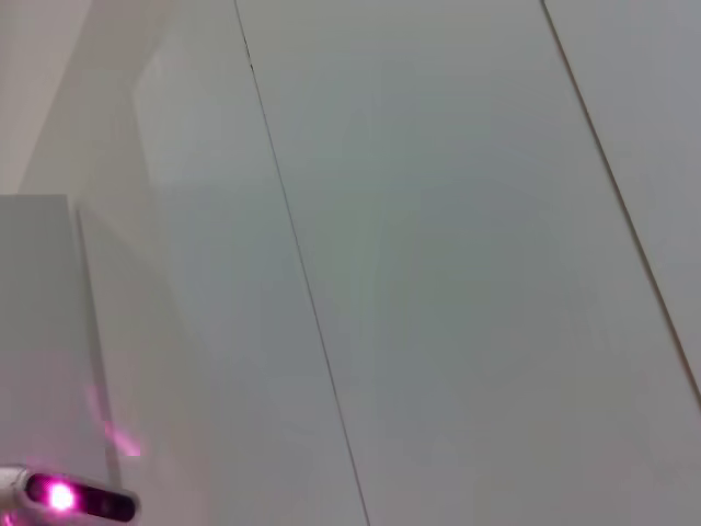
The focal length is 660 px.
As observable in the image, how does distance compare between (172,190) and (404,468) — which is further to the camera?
(172,190)

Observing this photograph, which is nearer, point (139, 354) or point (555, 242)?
point (555, 242)

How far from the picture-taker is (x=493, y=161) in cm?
51.1

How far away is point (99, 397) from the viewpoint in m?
1.323

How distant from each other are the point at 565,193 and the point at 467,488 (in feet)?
0.843

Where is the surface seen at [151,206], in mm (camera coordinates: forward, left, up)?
(1073, 332, 94)

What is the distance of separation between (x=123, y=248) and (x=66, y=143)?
1.312ft

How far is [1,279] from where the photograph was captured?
4.310 ft

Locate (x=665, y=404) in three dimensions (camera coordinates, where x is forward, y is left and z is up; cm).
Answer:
(41.7, -19.1, -8.7)

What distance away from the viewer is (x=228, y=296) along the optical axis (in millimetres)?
877

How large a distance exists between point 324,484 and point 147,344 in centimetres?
52.2

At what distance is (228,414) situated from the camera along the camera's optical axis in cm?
89.6

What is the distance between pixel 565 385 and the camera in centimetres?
47.2

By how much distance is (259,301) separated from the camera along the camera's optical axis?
814 millimetres

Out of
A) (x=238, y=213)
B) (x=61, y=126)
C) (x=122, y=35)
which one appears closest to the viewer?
(x=238, y=213)

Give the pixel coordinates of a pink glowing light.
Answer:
(60, 496)

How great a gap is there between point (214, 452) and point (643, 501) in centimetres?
64.5

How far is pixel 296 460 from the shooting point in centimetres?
76.3
